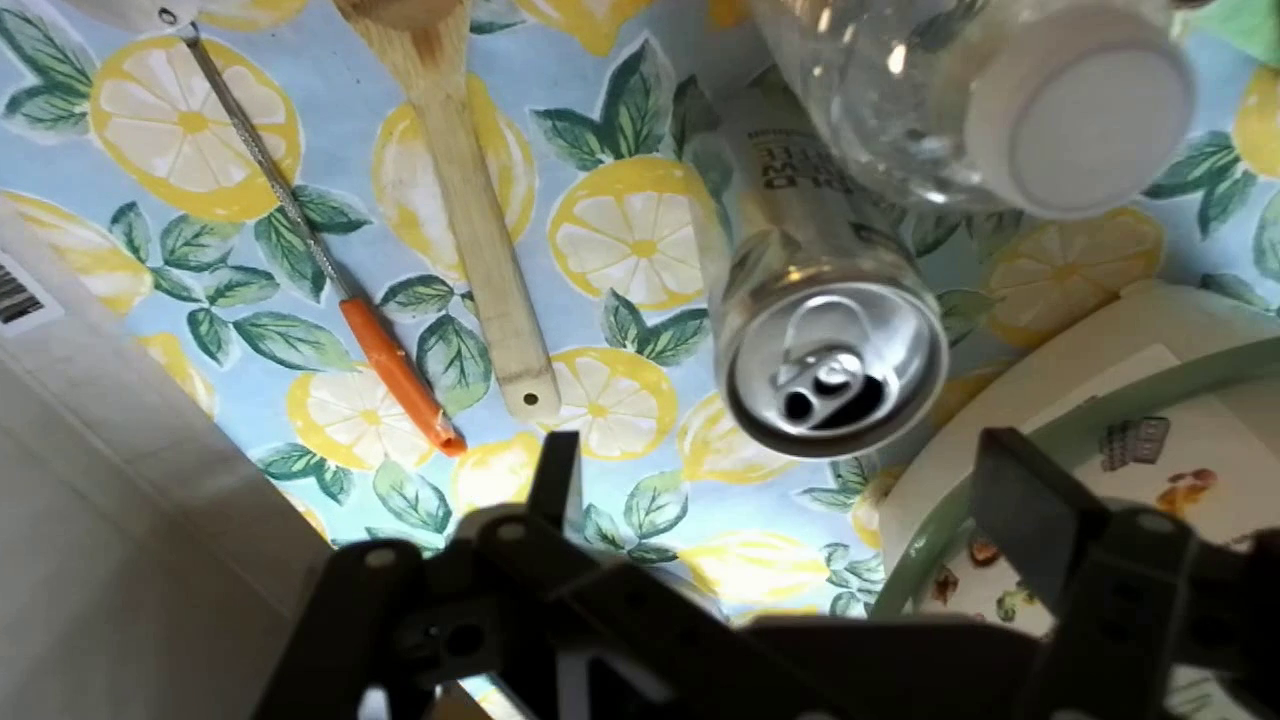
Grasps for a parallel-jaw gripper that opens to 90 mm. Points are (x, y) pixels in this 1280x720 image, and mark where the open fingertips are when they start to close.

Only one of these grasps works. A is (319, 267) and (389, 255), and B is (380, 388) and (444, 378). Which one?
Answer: B

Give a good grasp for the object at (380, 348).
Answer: [[376, 389], [442, 369]]

